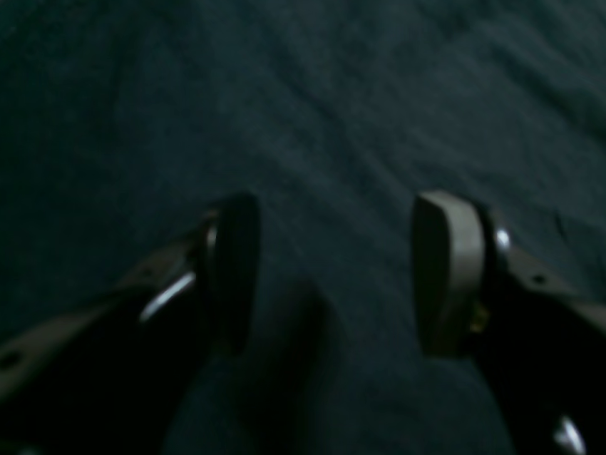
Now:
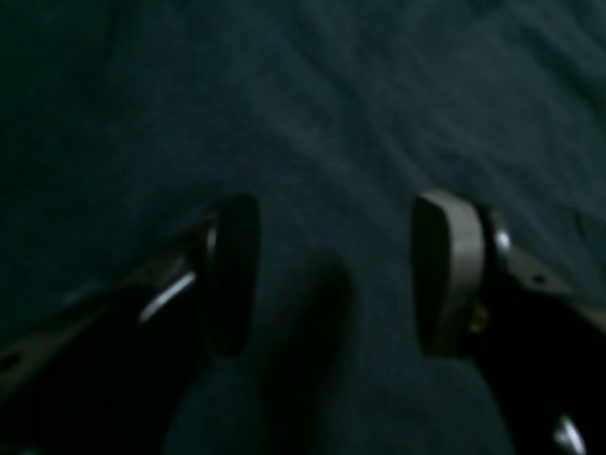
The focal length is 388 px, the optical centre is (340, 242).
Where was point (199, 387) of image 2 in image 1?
[200, 384]
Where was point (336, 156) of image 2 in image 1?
[319, 173]
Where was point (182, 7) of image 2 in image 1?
[177, 51]
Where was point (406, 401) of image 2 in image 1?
[394, 397]
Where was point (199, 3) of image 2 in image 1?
[192, 46]
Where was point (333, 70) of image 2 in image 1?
[314, 96]
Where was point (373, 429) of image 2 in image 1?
[363, 423]
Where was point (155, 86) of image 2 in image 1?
[155, 121]
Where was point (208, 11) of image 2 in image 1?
[200, 52]
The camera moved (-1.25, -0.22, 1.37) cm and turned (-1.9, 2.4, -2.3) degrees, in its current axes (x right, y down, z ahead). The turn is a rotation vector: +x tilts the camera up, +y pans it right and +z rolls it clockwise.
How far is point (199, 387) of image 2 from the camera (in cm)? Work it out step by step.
Same point in image 1: (200, 384)
Lens distortion: small
Without the rotation = (200, 384) rotated by (1.9, -2.4, 2.3) degrees = (178, 366)
Disparity in x = 178 - 199 = -21 px
Pixels from centre = 178 - 340 = -162 px
Depth = (focal length × move right - pixels from centre × move ahead) / disparity = (388 × (-1.25) - (-162) × 1.37) / (-21) = (-485 - (-221.94)) / (-21) = -263.06 / (-21) = 12.5 cm
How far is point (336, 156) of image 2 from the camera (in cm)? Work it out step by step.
Same point in image 1: (319, 173)
Lens distortion: small
Without the rotation = (319, 173) rotated by (1.9, -2.4, 2.3) degrees = (306, 158)
Disparity in x = 306 - 336 = -30 px
Pixels from centre = 306 - 340 = -34 px
Depth = (focal length × move right - pixels from centre × move ahead) / disparity = (388 × (-1.25) - (-34) × 1.37) / (-30) = (-485 - (-46.58)) / (-30) = -438.42 / (-30) = 14.6 cm
